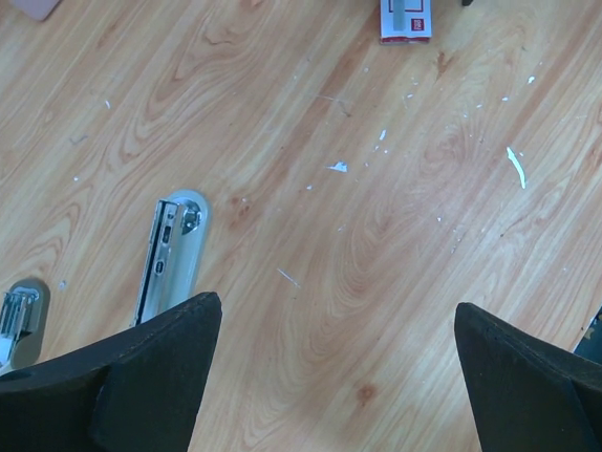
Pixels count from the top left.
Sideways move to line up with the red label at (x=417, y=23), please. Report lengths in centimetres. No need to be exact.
Should be 6 centimetres right.
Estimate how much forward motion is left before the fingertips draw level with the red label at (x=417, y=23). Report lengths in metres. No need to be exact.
Looks like 0.26 metres.
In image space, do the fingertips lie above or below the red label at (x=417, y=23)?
In the photo, the fingertips are below the red label at (x=417, y=23).
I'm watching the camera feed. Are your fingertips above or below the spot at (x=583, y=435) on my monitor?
The fingertips appear above the spot at (x=583, y=435) in the photo.
